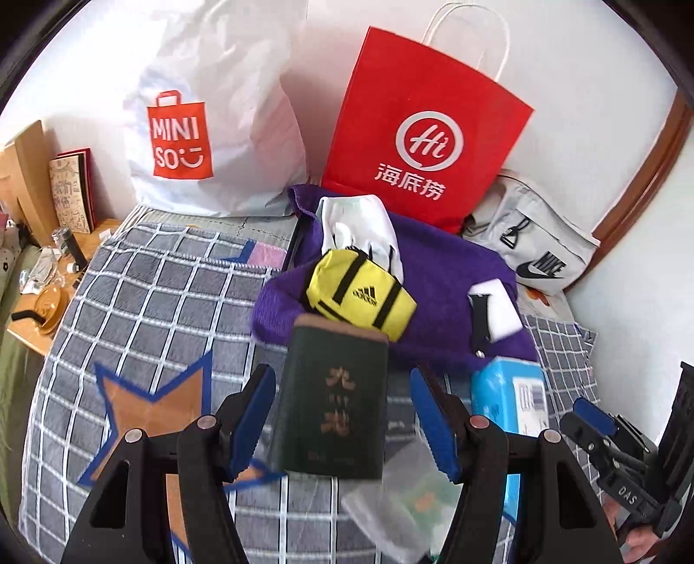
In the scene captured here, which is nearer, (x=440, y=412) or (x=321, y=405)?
(x=440, y=412)

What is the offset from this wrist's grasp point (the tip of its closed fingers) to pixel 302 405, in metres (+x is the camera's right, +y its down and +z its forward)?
(-0.026, 0.035, 0.037)

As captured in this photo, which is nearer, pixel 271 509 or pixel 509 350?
pixel 271 509

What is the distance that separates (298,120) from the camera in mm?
349

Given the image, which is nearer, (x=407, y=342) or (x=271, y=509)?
(x=271, y=509)

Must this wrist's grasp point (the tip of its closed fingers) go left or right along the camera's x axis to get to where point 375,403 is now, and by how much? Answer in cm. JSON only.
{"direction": "right", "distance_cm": 2.4}

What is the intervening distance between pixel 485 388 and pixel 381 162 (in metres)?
0.30

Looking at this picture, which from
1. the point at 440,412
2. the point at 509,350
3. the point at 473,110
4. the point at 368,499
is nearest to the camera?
the point at 440,412

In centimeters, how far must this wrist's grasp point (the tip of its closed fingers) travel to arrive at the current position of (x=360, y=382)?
6.3

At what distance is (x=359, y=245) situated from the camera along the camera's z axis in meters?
0.30

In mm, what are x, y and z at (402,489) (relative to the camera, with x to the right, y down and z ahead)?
(56, 174, 199)

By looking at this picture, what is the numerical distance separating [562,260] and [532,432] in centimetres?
35.9

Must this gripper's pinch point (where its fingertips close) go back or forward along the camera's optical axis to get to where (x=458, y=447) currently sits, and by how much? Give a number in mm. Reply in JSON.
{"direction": "back", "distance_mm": 65}

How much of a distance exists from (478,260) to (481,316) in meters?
0.11

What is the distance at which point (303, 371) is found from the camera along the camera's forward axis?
0.596 feet

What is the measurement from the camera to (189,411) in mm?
188

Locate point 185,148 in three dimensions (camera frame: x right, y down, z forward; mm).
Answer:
(-157, -153, 200)

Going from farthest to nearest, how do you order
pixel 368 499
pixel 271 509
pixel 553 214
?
pixel 553 214
pixel 368 499
pixel 271 509

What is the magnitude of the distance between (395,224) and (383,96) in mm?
182

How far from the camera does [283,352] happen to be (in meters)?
0.25

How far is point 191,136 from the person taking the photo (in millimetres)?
189

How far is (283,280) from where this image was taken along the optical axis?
24.1 centimetres

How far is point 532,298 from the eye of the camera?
436 millimetres

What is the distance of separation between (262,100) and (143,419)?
0.30 metres

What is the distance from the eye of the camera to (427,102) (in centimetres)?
23.1

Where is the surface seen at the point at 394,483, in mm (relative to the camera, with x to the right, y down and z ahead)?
(47, 168, 201)

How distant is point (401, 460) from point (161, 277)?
1.029 ft
